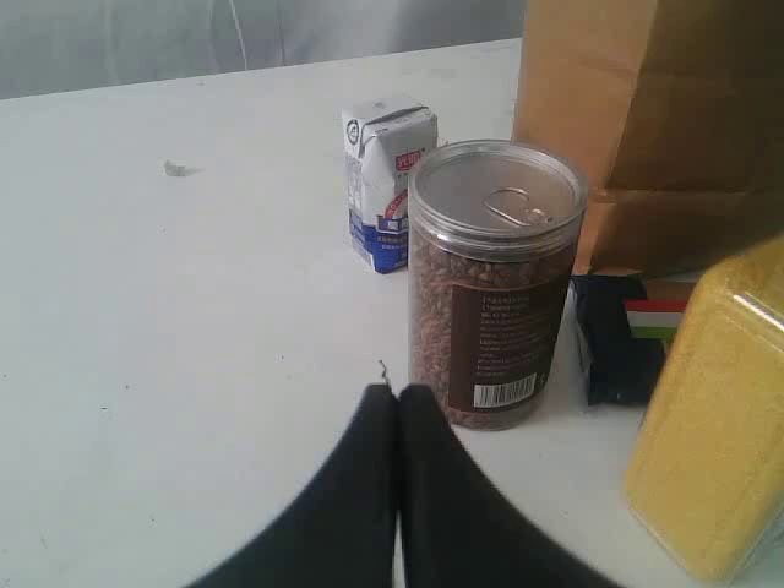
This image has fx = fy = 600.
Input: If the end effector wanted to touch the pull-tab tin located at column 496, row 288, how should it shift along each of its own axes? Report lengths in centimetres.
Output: Right: 4.1 centimetres, down: 2.1 centimetres, forward: 12.1 centimetres
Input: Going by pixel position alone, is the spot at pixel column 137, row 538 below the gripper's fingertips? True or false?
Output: True
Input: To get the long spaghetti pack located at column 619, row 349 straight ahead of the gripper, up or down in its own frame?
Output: Down
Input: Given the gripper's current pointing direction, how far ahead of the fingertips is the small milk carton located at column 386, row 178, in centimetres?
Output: About 24.7 centimetres
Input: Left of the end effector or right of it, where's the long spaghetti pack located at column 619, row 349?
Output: Right
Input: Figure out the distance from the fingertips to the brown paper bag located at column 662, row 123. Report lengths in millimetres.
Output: About 251 millimetres
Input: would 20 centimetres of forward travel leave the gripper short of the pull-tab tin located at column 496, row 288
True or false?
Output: False
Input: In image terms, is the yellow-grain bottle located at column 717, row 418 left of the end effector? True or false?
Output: False
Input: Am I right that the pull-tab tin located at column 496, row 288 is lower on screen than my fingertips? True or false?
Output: False
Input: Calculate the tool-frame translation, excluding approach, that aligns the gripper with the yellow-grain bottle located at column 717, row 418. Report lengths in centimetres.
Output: Right: 10.9 centimetres, down: 4.8 centimetres
